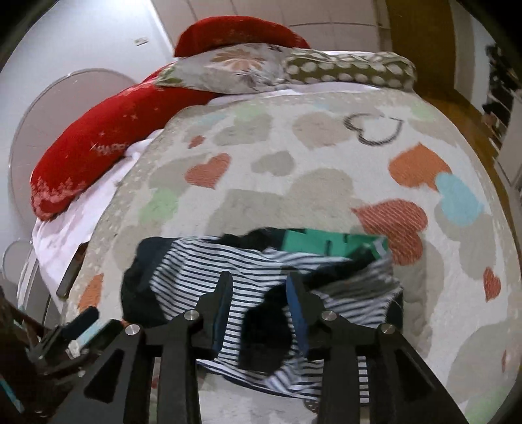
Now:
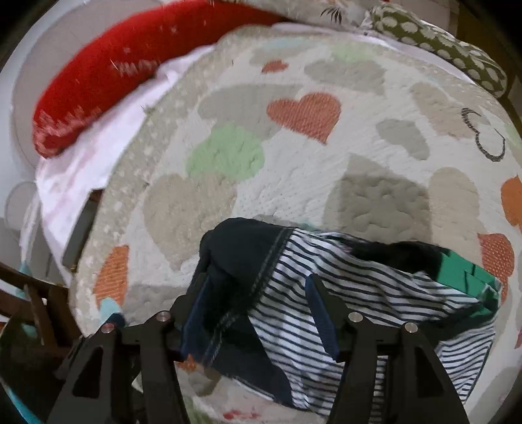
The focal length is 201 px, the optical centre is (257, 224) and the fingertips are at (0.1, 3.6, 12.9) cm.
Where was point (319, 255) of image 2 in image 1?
[190, 248]
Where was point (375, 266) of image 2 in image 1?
[222, 248]
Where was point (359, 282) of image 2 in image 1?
[212, 260]
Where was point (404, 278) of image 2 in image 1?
[252, 254]
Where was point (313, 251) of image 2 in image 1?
[187, 246]
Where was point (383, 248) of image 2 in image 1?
[236, 238]
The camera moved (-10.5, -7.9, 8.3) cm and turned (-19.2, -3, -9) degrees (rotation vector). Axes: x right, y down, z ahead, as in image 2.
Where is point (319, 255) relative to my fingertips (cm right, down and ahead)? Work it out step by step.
In image 1: (190, 248)
Lens distortion: small
Corrected for the turn = (190, 248) rotated by (19.2, 3, 9) degrees = (202, 170)
Parallax in x = 202 - 319 = -117 px
Pixels from centre = 202 - 257 = -55 px
Depth = (focal length · move right - pixels from centre · move ahead) / parallax = (201 · (-10.5) - (-55) · 8.3) / (-117) = (-2110.5 - (-456.5)) / (-117) = -1654 / (-117) = 14.1 cm
Right of the camera ≈ 4.5 cm
Down from the camera ≈ 2.3 cm
From the fingertips = (right, down, depth) - fingertips = (4.5, 2.3, 14.1) - (0.1, 3.6, 12.9) = (4.4, -1.3, 1.2) cm
Between the fingers? maybe
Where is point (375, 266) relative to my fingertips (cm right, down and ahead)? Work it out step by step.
In image 1: (222, 248)
Lens distortion: too large to triangulate
Estimated depth ≈ 12.2 cm
Right of the camera ≈ 8.3 cm
Down from the camera ≈ 3.0 cm
From the fingertips = (right, down, depth) - fingertips = (8.3, 3.0, 12.2) - (0.1, 3.6, 12.9) = (8.2, -0.6, -0.7) cm
Between the fingers? no
